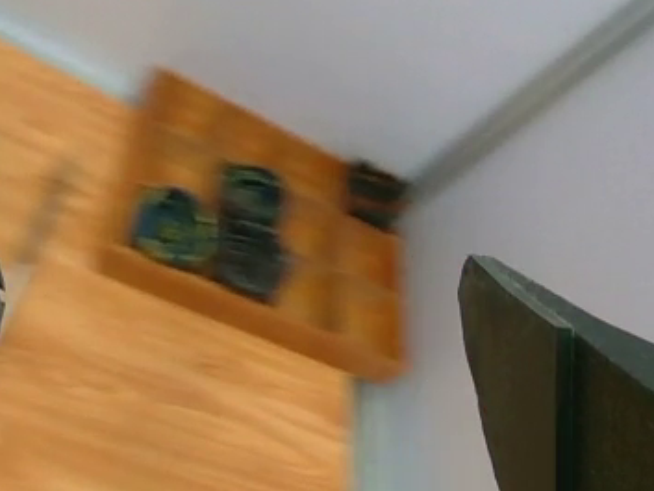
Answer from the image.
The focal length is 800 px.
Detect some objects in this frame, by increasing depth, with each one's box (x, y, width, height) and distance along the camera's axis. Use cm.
1. black round object: [132, 187, 85, 84]; 75.9 cm
2. black round object: [211, 220, 76, 84]; 78.4 cm
3. black round object: [220, 163, 65, 65]; 83.4 cm
4. wooden compartment tray: [98, 70, 308, 310]; 84.9 cm

